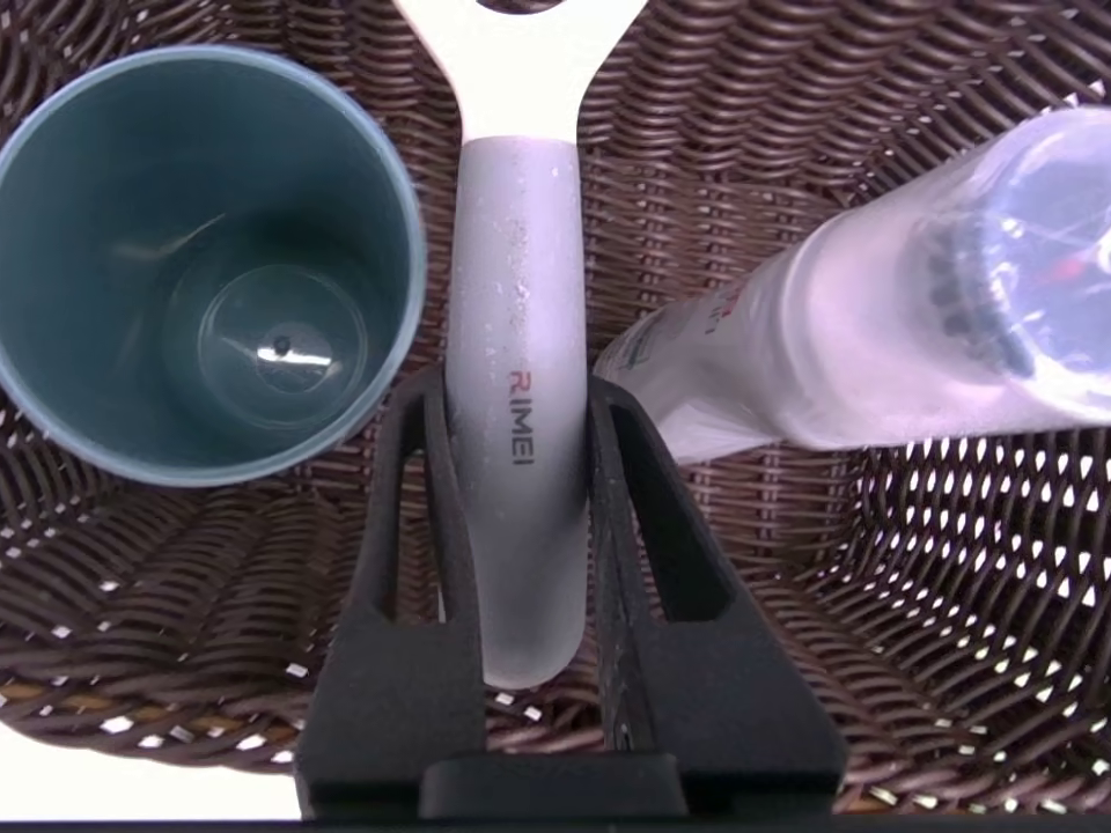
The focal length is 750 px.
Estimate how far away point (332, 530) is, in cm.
21.4
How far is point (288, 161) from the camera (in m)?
0.16
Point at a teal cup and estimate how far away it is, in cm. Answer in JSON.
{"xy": [196, 258], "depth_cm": 19.9}
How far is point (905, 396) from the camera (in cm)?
10.8
